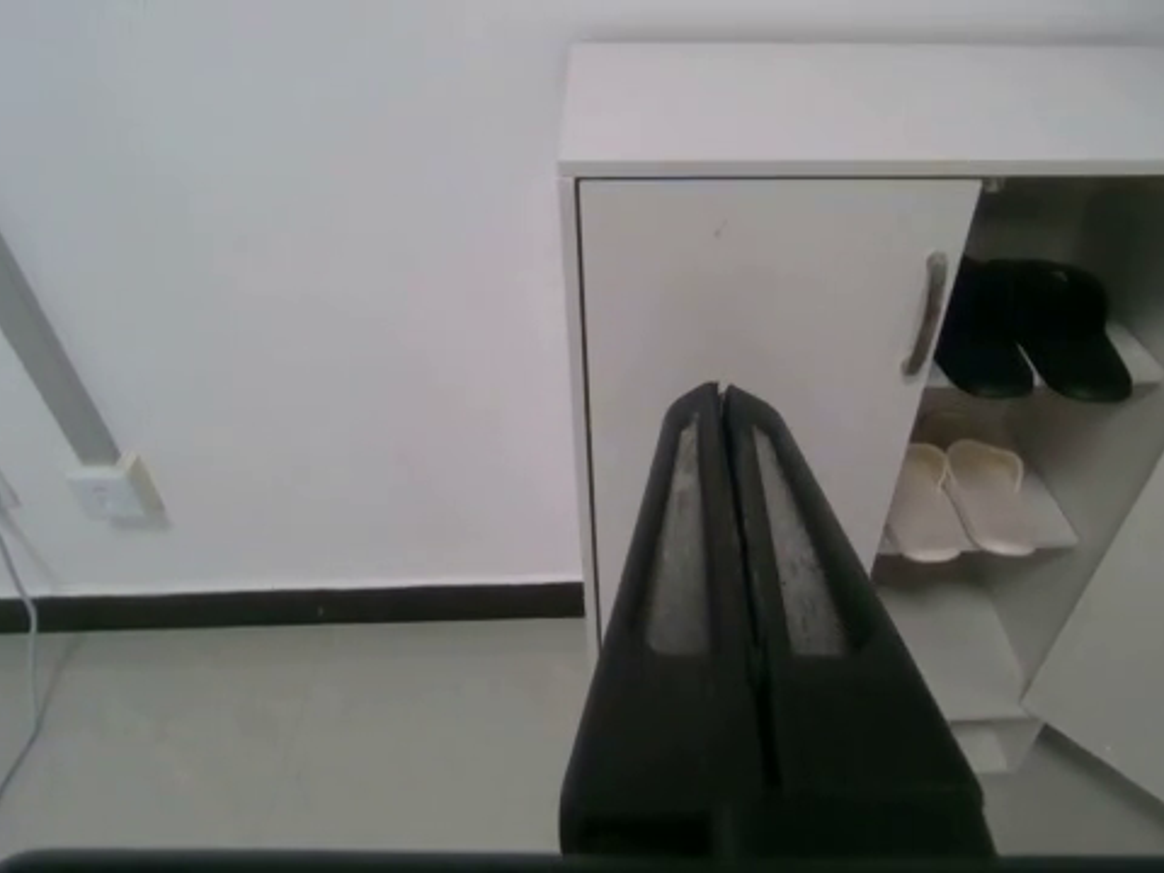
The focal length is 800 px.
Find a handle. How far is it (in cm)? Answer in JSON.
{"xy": [937, 265], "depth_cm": 57.0}
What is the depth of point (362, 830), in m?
1.03
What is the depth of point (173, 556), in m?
1.15
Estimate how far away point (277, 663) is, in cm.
118.7
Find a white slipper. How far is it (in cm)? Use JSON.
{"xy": [985, 469], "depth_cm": 96.1}
